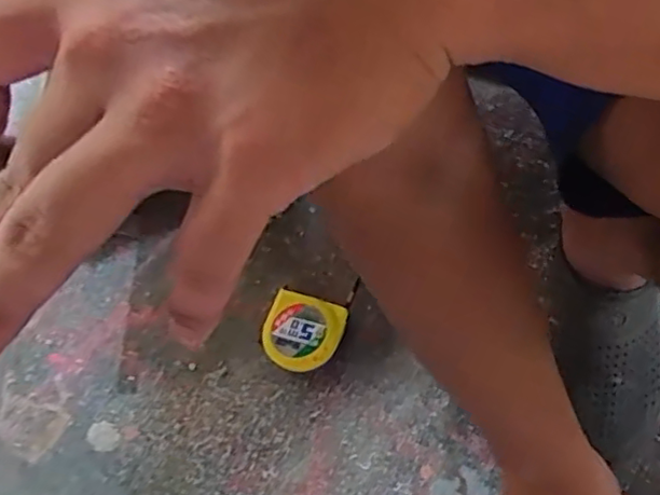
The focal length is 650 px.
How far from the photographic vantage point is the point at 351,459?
581 millimetres

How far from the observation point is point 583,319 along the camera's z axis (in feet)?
1.643

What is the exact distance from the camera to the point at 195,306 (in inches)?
7.95

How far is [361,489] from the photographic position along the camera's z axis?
0.569 m

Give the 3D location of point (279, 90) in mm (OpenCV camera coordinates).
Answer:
(-10, -38, 167)

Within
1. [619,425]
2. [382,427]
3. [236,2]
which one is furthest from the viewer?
[382,427]

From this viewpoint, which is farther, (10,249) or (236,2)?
(10,249)

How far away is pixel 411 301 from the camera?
0.399 metres

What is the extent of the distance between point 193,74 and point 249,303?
48.0cm

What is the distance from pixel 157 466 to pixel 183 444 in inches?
1.06

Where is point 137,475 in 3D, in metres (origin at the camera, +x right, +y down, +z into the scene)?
(-0.157, 0.198, 0.624)

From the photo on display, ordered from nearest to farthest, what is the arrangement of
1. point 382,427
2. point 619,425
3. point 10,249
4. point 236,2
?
point 236,2, point 10,249, point 619,425, point 382,427

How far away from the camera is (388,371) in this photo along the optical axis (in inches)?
23.67

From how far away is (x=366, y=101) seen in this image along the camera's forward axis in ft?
0.561

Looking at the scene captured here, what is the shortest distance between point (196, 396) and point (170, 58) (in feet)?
1.656

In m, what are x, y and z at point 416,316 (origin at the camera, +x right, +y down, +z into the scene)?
(0.055, 0.043, 0.400)

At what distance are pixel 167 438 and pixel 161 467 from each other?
0.025m

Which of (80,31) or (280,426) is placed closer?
(80,31)

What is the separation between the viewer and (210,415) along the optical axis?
2.055ft

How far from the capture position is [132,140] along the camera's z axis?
0.175m

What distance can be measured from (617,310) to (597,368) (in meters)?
0.051

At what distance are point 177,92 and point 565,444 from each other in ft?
1.190
